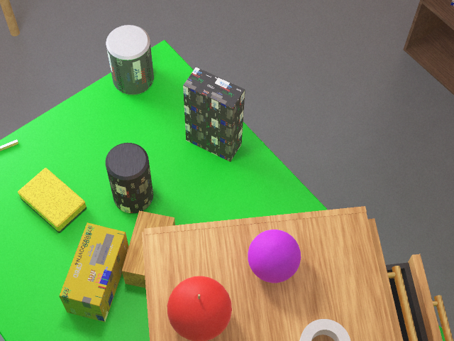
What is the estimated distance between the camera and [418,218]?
2137mm

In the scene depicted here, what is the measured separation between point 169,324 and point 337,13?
5.764ft

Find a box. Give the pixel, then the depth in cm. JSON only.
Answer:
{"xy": [213, 114], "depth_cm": 124.2}

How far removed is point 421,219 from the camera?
2135mm

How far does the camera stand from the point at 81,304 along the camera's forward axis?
3.784 ft

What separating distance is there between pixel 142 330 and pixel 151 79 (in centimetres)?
45.2

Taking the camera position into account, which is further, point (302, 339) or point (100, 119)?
point (100, 119)

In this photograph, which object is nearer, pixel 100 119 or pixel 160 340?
pixel 160 340

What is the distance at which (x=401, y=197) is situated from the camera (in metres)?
2.167

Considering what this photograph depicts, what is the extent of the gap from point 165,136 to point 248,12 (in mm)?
1206

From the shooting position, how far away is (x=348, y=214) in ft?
3.229

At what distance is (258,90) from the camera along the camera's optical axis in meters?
2.332

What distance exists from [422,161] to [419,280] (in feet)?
3.844

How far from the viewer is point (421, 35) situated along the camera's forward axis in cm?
240.2

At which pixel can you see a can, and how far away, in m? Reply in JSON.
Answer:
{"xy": [130, 177], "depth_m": 1.189}

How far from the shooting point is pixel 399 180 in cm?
219.4

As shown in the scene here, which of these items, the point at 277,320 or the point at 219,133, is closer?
the point at 277,320

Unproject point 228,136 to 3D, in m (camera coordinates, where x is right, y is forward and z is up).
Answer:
(0.002, 1.277, 0.054)

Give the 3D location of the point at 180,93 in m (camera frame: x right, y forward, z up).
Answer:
(-0.083, 1.411, 0.137)
